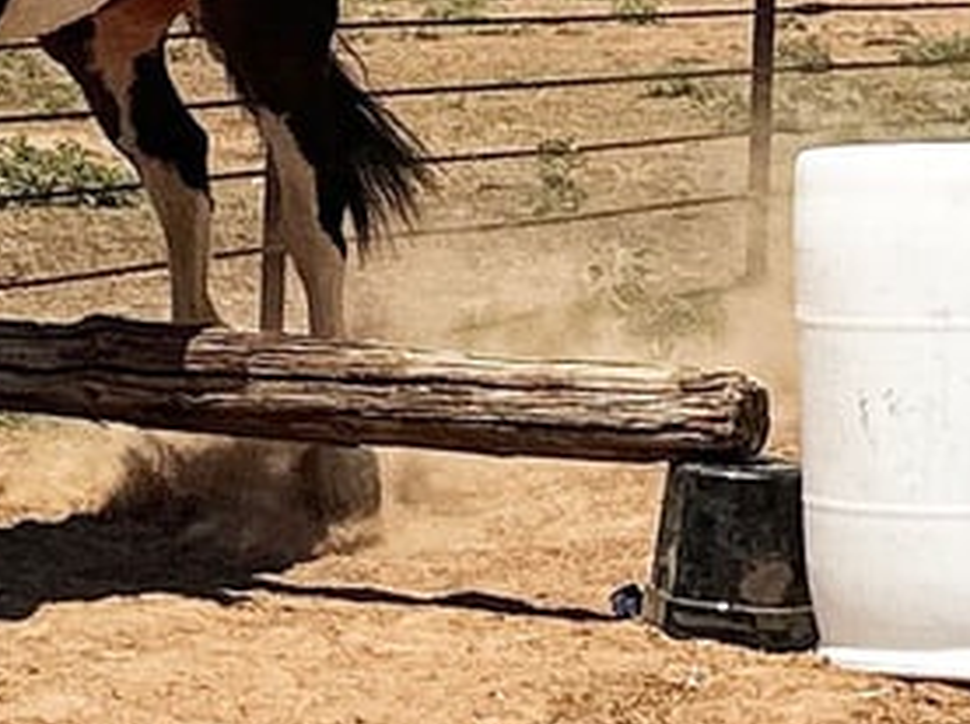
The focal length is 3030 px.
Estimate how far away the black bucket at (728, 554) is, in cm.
490.2
